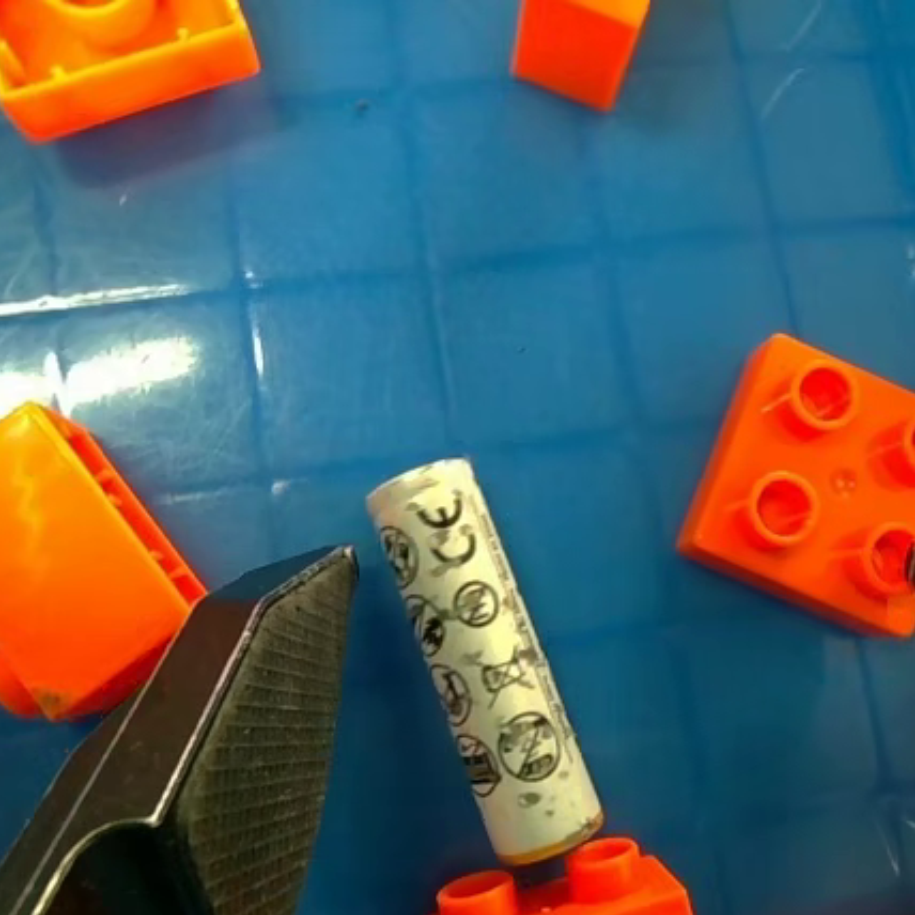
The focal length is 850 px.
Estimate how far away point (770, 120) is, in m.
0.127
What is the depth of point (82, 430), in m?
0.105
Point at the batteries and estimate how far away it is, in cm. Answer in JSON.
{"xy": [484, 661], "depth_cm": 10.1}
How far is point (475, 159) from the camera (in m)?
0.123
